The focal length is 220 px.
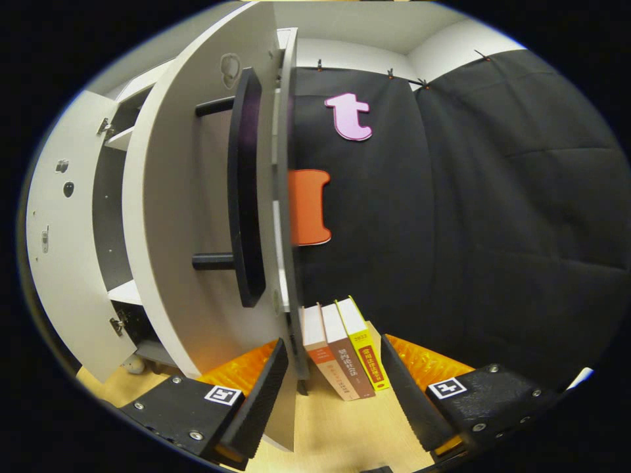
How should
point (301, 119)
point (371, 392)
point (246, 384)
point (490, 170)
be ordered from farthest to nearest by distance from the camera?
point (301, 119) → point (490, 170) → point (371, 392) → point (246, 384)

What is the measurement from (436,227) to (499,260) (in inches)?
12.63

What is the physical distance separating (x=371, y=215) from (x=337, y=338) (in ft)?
1.696

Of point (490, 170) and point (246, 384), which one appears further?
point (490, 170)

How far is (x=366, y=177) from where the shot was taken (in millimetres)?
714

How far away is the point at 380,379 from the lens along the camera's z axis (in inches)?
14.72

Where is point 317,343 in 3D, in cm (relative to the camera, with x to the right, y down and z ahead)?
(0.2, 21.5, 32.3)

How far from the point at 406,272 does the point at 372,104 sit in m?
0.827

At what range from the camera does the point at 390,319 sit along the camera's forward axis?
2.521ft

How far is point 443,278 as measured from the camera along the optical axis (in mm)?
724

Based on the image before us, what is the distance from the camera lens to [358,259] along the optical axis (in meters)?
0.733

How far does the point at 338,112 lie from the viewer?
688 mm

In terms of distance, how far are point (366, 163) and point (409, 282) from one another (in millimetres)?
551

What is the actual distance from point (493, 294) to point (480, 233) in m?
0.258

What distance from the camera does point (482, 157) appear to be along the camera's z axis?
0.527m

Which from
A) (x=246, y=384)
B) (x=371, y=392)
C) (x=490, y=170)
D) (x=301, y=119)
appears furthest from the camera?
(x=301, y=119)

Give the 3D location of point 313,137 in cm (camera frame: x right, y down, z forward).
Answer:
(-1.1, -41.4, 68.9)

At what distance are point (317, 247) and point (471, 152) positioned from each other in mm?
728

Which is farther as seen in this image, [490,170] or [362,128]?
[362,128]

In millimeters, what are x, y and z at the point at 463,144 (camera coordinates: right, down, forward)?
(577, -424, 591)

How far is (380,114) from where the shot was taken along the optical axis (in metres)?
0.710

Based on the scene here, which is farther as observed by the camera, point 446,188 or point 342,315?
point 446,188

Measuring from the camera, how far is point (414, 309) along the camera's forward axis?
30.12 inches
